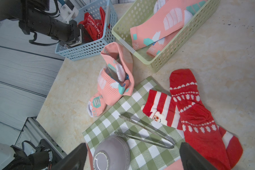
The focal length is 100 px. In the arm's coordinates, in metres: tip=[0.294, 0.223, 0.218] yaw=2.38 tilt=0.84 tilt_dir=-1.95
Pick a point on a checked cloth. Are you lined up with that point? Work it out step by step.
Checked cloth: at (132, 103)
Spot straight below the gripper: (161, 130)
Gap right in the image ≈ -0.085 m
Gap up in the image ≈ 0.074 m
Image right, in the arm's axes = (cos(yaw), sin(yaw)) = (cos(2.38), sin(2.38)) = (-0.724, 0.690)
Image up, in the arm's axes = (-sin(yaw), cos(yaw)) = (-0.690, -0.724)
Move = gap right * image right + gap up * image up = -0.085 * (-0.724, 0.690) + 0.074 * (-0.690, -0.724) = (0.010, -0.112) m
Target = tip + move = (0.294, 0.223) + (0.010, -0.112) = (0.304, 0.111) m
Distance to move = sqrt(0.010^2 + (-0.112)^2) = 0.112 m
Lined up (within 0.02 m)? 0.112 >= 0.02, so no
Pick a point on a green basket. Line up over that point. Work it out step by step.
Green basket: at (155, 64)
Spot straight below the gripper: (161, 130)
Gap right in the image ≈ 0.003 m
Gap up in the image ≈ 0.170 m
Image right, in the arm's axes = (cos(yaw), sin(yaw)) = (cos(2.38), sin(2.38)) = (-0.724, 0.690)
Image up, in the arm's axes = (-sin(yaw), cos(yaw)) = (-0.690, -0.724)
Move = gap right * image right + gap up * image up = 0.003 * (-0.724, 0.690) + 0.170 * (-0.690, -0.724) = (-0.119, -0.121) m
Target = tip + move = (0.294, 0.223) + (-0.119, -0.121) = (0.175, 0.102) m
Distance to move = sqrt((-0.119)^2 + (-0.121)^2) = 0.170 m
Lined up before the move (within 0.02 m)? 0.170 >= 0.02, so no
